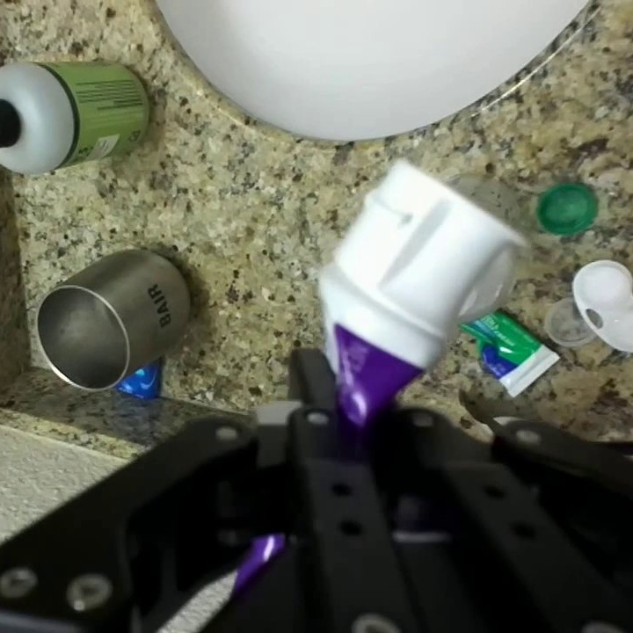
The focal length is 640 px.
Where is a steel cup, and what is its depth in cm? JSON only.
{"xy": [117, 316], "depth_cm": 42.6}
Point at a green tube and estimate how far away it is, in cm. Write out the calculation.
Pixel: (507, 352)
Opposite edges: (483, 368), (526, 329)
Apparent size = √((526 − 483)² + (368 − 329)²) = 58 px
Real size ≈ 3.7 cm
Distance from the camera = focal length × real size ÷ apparent size = 640 × 3.7 ÷ 58 = 40.8 cm
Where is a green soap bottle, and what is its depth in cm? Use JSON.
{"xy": [69, 113], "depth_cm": 39.3}
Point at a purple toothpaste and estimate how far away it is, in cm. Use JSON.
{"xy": [370, 373], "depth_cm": 12.8}
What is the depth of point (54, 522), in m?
0.096
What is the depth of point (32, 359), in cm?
61.9
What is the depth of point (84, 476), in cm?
50.0
